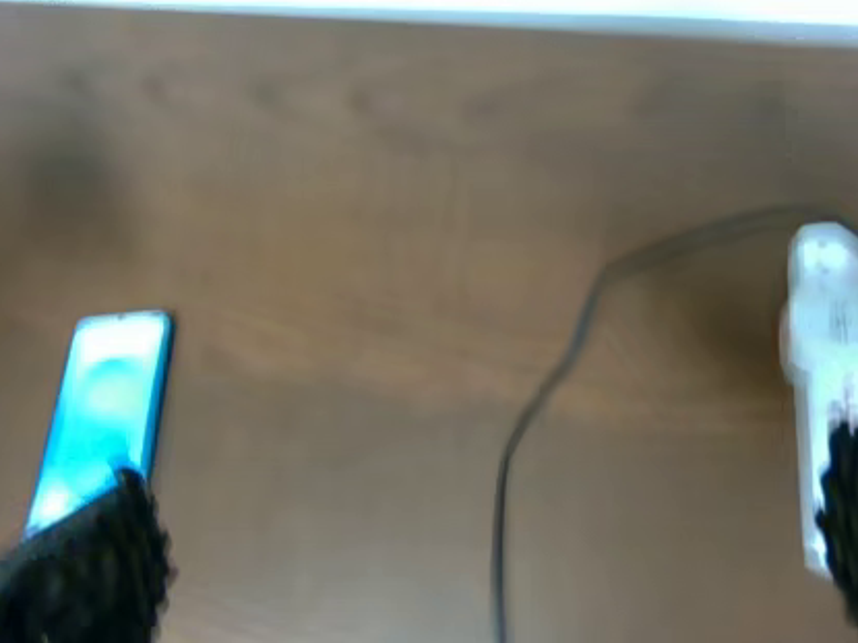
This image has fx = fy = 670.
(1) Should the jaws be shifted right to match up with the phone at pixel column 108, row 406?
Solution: no
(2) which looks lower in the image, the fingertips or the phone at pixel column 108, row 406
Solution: the fingertips
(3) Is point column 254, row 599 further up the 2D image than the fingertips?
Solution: no
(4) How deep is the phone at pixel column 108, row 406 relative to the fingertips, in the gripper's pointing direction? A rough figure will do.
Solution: 308 millimetres
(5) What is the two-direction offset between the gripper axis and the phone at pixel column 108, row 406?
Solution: left by 252 millimetres, then down by 209 millimetres
